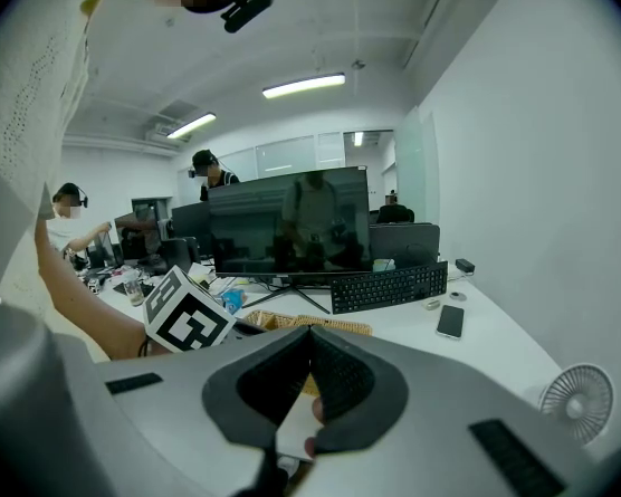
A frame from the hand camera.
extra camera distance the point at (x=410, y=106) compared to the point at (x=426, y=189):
0.3 m.
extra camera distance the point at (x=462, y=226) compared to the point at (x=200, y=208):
0.3 m.
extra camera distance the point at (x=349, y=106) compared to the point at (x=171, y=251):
1.5 m.
